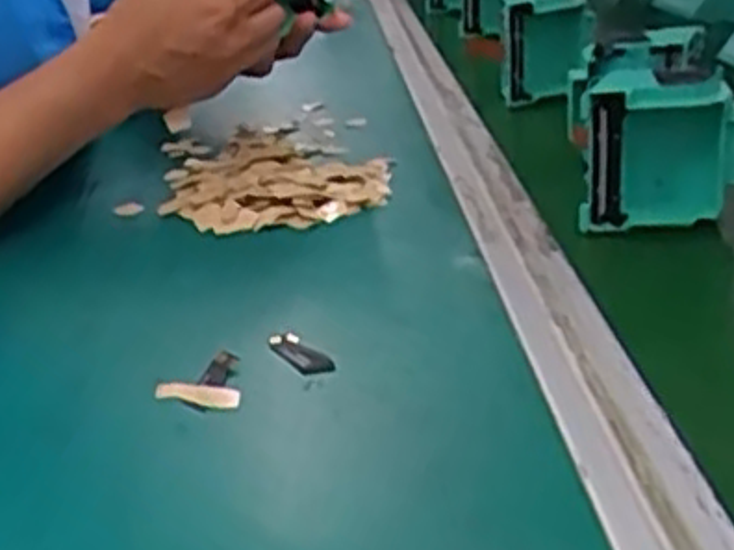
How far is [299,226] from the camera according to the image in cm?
59.3

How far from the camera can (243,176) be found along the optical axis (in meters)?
0.651

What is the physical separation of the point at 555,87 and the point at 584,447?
401mm

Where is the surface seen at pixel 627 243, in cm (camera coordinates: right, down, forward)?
(13.0, -1.6, 56.2)

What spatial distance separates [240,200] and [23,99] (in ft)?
0.462

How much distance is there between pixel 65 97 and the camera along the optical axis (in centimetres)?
63.1

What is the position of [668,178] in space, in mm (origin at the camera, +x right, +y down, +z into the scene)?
(155, -50, 581)

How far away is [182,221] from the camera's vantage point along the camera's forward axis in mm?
611

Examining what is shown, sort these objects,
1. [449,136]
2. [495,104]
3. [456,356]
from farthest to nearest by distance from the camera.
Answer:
1. [495,104]
2. [449,136]
3. [456,356]

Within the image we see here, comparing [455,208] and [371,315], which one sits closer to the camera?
[371,315]

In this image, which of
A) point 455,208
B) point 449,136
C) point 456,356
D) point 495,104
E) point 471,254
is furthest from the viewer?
point 495,104

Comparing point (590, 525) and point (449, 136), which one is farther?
point (449, 136)

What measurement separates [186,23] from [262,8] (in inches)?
1.91

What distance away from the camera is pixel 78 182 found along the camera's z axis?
690 millimetres

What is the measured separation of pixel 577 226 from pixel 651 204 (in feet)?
0.185

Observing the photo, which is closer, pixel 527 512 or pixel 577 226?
pixel 527 512

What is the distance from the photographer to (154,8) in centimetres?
64.6

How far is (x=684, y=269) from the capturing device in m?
0.555

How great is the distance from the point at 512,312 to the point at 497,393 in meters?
0.067

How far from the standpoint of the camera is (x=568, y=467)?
377mm

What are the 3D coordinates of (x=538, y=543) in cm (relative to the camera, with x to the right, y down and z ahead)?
(5.2, 8.2, 34.4)

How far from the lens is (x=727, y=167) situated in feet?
1.854

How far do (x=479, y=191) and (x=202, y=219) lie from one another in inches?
6.03
